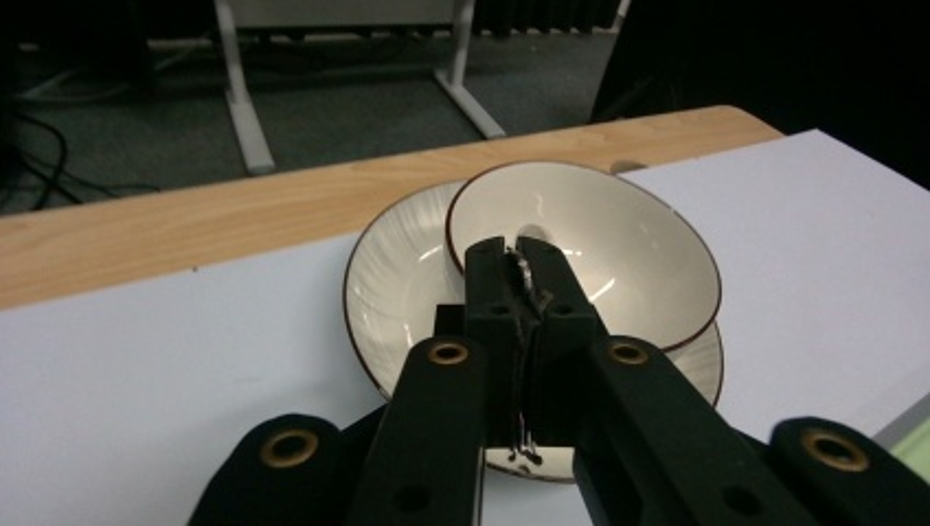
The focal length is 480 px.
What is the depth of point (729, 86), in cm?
108.7
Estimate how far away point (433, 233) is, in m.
0.271
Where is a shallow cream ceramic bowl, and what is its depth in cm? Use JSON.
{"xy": [641, 259], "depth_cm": 22.4}
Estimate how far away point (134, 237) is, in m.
0.279
